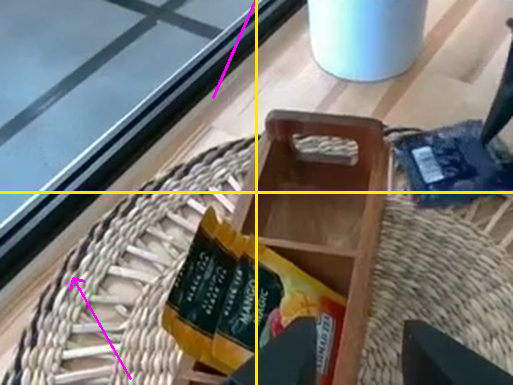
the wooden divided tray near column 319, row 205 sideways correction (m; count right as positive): -0.013
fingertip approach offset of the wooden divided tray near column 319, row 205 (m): 0.222
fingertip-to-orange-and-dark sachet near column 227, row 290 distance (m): 0.135
